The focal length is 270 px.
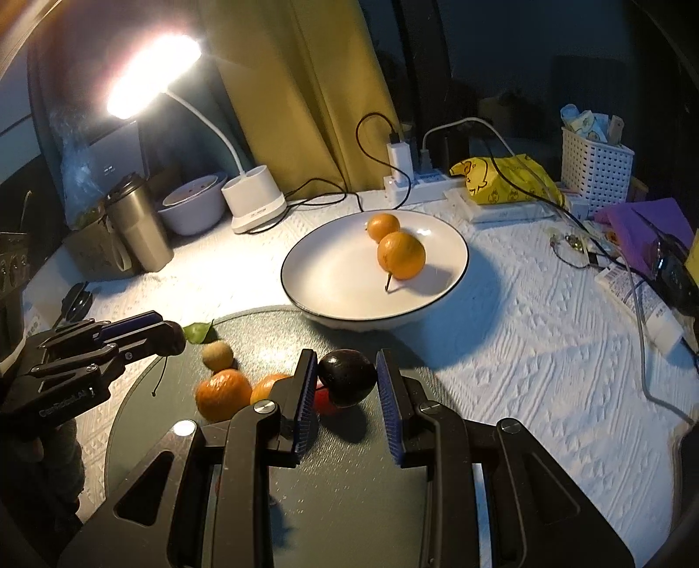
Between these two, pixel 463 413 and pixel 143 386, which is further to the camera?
pixel 143 386

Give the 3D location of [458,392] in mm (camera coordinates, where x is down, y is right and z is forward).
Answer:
(72, 76, 161)

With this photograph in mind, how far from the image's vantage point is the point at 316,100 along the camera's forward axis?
13.44 inches

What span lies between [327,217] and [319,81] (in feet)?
0.711

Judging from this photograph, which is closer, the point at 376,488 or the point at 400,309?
the point at 376,488

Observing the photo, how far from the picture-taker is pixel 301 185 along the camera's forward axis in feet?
1.519

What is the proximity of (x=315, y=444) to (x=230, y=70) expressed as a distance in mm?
491

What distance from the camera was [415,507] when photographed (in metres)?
0.109

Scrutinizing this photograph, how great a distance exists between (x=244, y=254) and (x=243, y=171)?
17.4 cm

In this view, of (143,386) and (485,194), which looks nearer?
(143,386)

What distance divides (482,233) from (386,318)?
0.608 ft

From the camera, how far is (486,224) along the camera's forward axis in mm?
293

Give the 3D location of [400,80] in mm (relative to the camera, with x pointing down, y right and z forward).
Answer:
(-356, 94, 359)

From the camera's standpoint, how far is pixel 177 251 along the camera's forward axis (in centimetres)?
42.3

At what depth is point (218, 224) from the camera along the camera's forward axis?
0.465 m

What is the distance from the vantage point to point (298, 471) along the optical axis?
138 millimetres

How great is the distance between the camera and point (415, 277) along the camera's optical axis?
0.801 ft

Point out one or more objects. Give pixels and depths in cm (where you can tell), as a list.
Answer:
- white plate (341, 280): 26.5 cm
- small tan fruit (217, 356): 19.9 cm
- yellow bag (496, 191): 27.4 cm
- mat (350, 481): 12.9 cm
- mandarin (223, 393): 15.1 cm
- white basket (596, 168)
